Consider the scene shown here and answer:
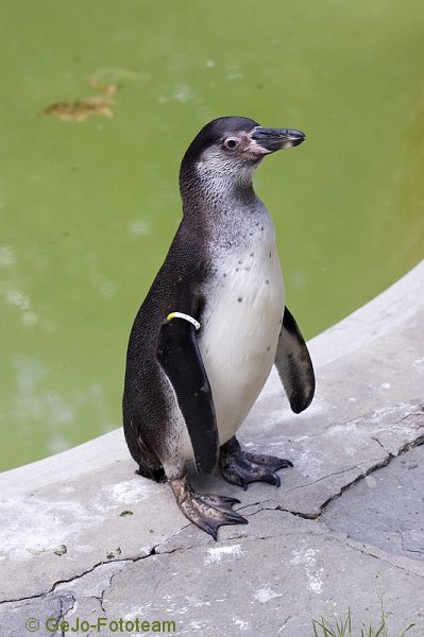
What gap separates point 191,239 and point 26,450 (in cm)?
288

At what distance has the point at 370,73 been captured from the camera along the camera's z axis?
10.9 metres

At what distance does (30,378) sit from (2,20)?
16.5 feet

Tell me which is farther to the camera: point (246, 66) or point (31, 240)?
point (246, 66)

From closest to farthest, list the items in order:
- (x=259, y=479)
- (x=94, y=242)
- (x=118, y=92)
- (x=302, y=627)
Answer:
(x=302, y=627) → (x=259, y=479) → (x=94, y=242) → (x=118, y=92)

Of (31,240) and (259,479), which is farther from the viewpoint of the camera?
(31,240)

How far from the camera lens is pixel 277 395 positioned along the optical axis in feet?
17.3

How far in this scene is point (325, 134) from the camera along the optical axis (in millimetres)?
10019

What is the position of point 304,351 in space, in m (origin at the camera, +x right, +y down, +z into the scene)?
(0.24, 0.09, 4.65)

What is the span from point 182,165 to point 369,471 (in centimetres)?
98

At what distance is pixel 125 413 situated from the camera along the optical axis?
4530 millimetres

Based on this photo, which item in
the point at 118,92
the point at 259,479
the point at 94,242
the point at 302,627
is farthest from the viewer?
the point at 118,92

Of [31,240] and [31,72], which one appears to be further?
[31,72]

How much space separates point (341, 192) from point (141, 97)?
1863 millimetres

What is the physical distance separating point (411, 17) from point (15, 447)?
5993mm

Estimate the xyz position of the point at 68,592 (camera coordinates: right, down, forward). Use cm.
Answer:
(-32, 61, 398)

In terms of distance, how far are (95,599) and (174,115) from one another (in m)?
6.67

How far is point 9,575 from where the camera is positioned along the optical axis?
4.09 meters

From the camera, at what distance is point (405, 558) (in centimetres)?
403

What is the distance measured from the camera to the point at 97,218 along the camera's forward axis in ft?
29.7

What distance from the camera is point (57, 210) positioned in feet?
30.0

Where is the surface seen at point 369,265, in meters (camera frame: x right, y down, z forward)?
(0.74, -0.25, 8.43)

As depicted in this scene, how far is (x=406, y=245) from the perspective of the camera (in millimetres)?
8543
